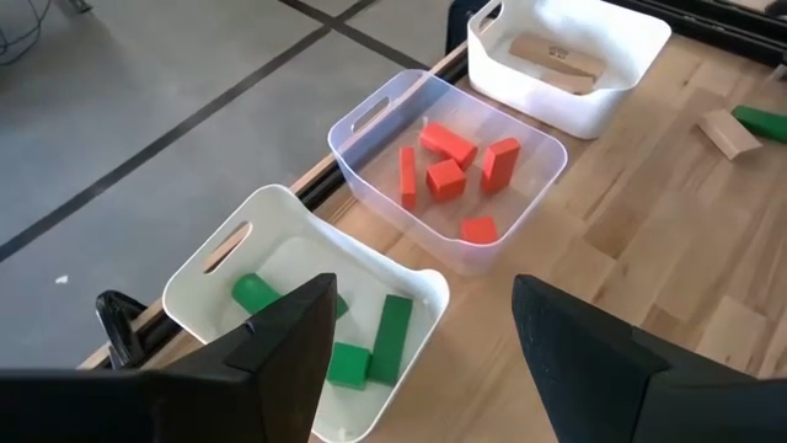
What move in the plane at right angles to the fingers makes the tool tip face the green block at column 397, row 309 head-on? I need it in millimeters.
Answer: 10 mm to the left / 136 mm down
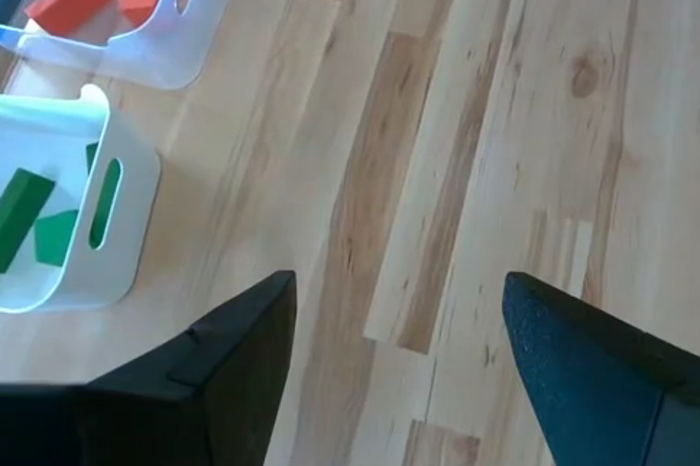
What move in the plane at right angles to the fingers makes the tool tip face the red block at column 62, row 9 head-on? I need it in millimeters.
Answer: 257 mm to the left / 83 mm up
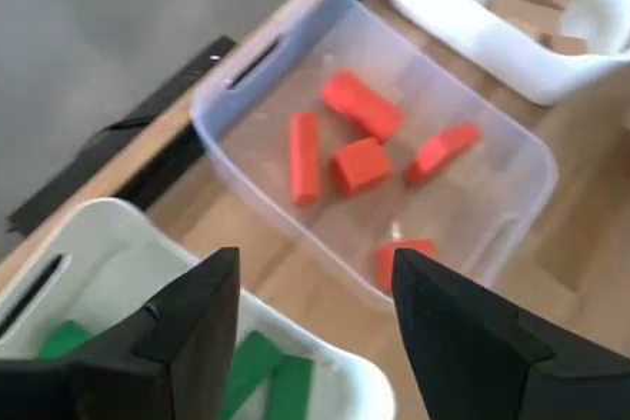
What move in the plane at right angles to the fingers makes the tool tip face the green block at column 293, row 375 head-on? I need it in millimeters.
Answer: 3 mm to the left / 150 mm down
